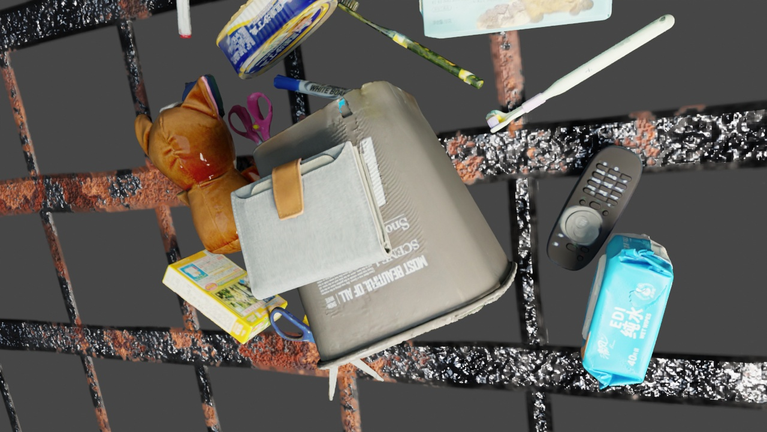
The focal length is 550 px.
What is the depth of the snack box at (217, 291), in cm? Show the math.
Edge pixels: (181, 260), (268, 326)
True span across the line of sight ≈ 14.5 cm
Apparent span = √((268 - 181)² + (326 - 260)²) = 109 px
Depth = focal length · true span / apparent span = 550 · 14.5 / 109 = 73.2 cm
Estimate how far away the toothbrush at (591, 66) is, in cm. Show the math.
Edge pixels: (487, 124), (675, 20)
True span across the line of sight ≈ 20.8 cm
Apparent span = √((675 - 487)² + (124 - 20)²) = 215 px
Depth = focal length · true span / apparent span = 550 · 20.8 / 215 = 53.2 cm
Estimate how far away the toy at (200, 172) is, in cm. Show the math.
Edge pixels: (143, 114), (230, 253)
True span across the line of sight ≈ 19.8 cm
Apparent span = √((230 - 143)² + (253 - 114)²) = 164 px
Depth = focal length · true span / apparent span = 550 · 19.8 / 164 = 66.4 cm
